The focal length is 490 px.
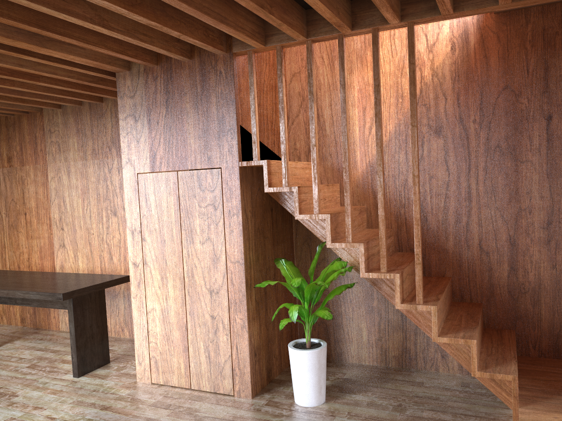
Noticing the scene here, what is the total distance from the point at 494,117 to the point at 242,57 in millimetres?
2023

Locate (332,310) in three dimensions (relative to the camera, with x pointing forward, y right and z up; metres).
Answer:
(3.88, 0.35, -0.78)

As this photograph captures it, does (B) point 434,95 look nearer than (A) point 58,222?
Yes

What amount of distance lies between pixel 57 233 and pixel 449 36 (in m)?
4.15

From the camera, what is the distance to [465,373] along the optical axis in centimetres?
350

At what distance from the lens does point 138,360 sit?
365cm

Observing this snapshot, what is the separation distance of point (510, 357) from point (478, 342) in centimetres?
23

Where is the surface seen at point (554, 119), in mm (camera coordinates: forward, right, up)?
(3151, 1720, 610)

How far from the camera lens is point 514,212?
3.29 m

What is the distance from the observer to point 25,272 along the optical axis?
4.59 m

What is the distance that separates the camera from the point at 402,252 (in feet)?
11.7

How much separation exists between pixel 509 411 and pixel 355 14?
8.27 feet

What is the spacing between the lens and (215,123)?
10.6 feet

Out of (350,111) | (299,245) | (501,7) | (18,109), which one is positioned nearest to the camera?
(501,7)

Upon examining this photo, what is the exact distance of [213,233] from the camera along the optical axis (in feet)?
10.8

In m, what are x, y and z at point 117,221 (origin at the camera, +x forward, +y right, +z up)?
(4.71, -1.66, -0.08)

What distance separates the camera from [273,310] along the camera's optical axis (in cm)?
360

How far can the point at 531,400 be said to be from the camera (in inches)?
105

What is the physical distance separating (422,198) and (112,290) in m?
3.13

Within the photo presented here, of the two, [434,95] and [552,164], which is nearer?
[552,164]

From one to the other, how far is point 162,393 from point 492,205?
2.64 metres

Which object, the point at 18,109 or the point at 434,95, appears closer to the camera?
the point at 434,95

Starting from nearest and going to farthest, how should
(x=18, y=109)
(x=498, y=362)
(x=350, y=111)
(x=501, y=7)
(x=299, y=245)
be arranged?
(x=501, y=7), (x=498, y=362), (x=350, y=111), (x=299, y=245), (x=18, y=109)
